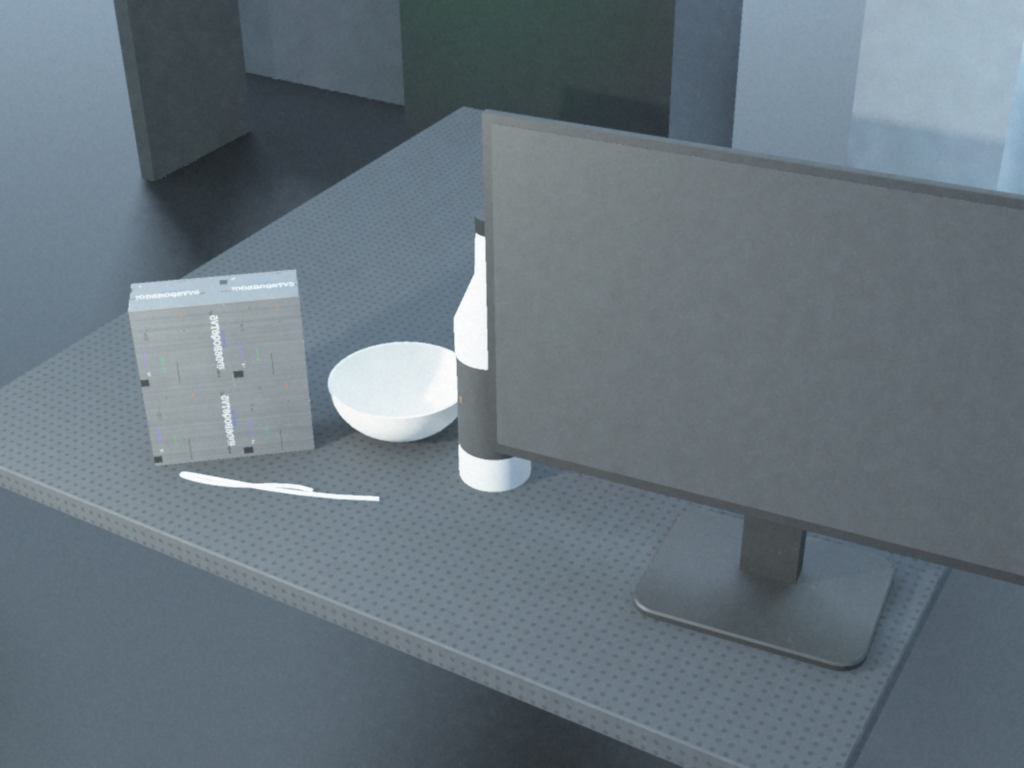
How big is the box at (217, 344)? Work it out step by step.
True size: about 20.0 cm
Edges: (211, 277), (229, 458)
Size in pixels = sqrt((229 - 211)^2 + (458 - 277)^2) = 182 px
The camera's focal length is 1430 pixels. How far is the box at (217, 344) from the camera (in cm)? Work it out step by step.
Depth = focal length * true size / size in pixels = 1430 * 20.0 / 182 = 157.1 cm
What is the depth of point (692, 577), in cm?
136.0
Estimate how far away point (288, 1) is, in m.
4.35
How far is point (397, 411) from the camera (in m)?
1.62
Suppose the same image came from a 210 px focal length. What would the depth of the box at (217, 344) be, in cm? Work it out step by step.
Depth = focal length * true size / size in pixels = 210 * 20.0 / 182 = 23.1 cm
